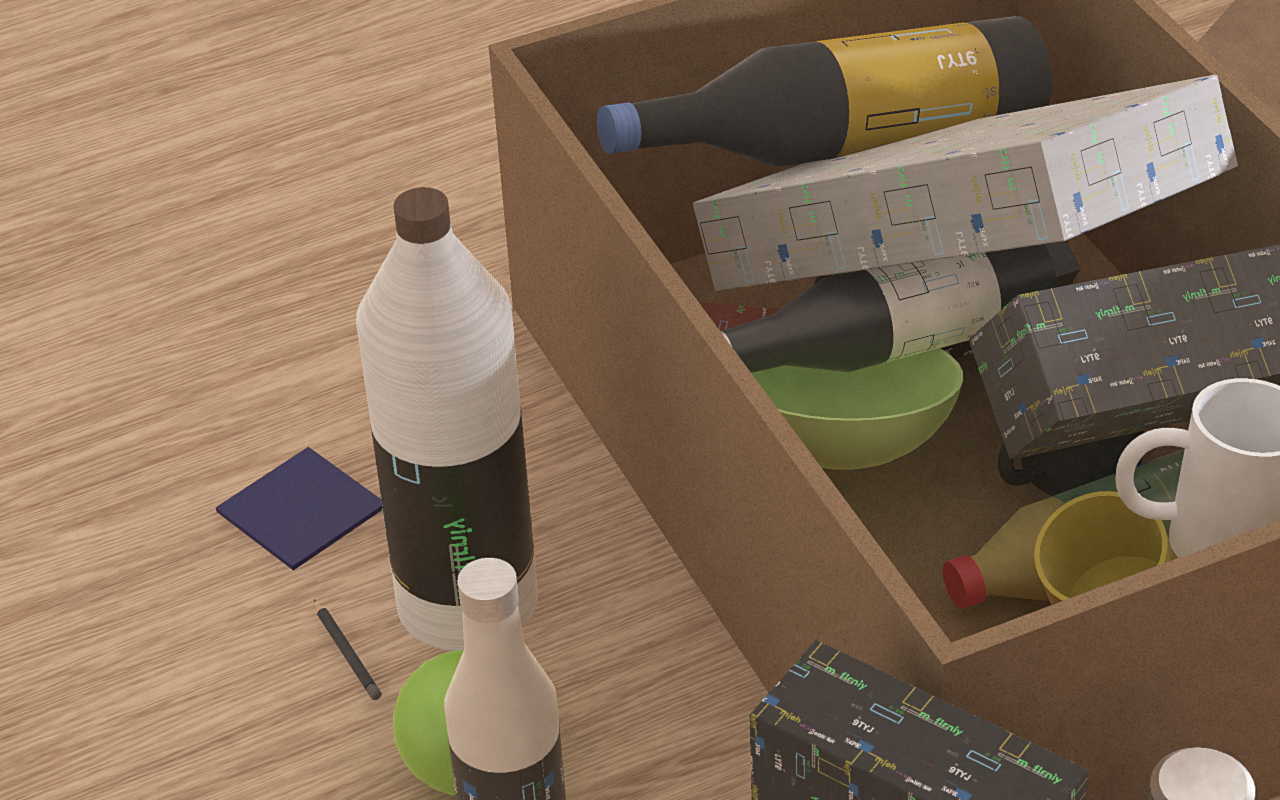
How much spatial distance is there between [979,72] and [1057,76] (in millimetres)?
151

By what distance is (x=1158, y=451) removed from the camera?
1819mm

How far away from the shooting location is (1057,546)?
1.647m

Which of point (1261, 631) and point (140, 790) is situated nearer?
point (1261, 631)

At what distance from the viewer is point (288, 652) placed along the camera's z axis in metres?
1.723

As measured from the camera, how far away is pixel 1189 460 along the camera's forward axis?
155.7cm

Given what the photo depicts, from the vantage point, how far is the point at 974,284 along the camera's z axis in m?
1.728

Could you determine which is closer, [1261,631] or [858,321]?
[1261,631]

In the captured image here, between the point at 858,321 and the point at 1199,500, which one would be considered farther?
the point at 858,321

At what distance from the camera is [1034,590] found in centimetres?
169.4

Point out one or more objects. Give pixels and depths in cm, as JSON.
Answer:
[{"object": "tile", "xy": [300, 508], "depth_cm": 181.0}]

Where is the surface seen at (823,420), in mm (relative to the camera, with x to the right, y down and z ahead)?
(108, 12, 1659)

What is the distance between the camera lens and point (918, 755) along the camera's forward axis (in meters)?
1.359

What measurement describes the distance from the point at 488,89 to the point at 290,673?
0.604 m

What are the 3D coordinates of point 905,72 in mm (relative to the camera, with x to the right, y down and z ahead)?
(169, -209, 1796)

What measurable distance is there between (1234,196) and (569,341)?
436mm

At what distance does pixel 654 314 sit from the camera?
165.9 centimetres
